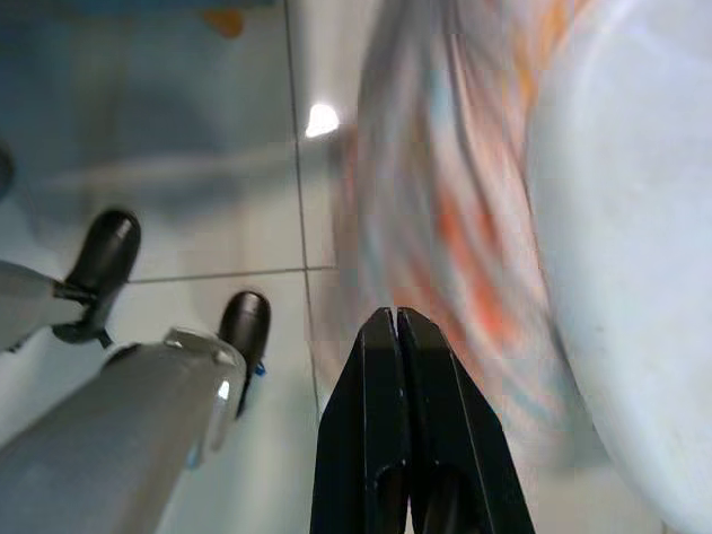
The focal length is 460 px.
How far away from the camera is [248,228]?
664 mm

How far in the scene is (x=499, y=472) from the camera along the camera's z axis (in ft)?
0.222

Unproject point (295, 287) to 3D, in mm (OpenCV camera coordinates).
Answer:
(-91, 31, 686)

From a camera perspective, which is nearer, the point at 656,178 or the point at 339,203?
the point at 656,178

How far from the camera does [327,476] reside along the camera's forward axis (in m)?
0.067

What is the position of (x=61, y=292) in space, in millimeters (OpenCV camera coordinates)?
(-368, 32, 571)

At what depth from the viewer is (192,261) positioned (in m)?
0.676

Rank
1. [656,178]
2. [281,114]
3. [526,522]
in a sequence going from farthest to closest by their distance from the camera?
[281,114], [656,178], [526,522]

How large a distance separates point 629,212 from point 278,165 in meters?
0.476

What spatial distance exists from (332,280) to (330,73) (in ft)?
0.983

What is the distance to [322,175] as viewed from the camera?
67.0 cm

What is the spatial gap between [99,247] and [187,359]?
386 millimetres

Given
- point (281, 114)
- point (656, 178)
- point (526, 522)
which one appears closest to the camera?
point (526, 522)

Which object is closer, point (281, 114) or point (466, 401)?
point (466, 401)

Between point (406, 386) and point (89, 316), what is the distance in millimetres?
685

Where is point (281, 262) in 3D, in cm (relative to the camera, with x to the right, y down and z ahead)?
(-11.0, -0.6, 67.6)

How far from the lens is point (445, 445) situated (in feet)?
0.223

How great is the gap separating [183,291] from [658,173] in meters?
0.600

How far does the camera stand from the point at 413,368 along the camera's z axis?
0.082 m

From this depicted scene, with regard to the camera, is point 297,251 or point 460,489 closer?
point 460,489

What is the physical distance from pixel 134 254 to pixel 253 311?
0.190m

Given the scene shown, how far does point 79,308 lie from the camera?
615 mm

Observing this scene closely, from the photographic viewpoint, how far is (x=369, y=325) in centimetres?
9.8
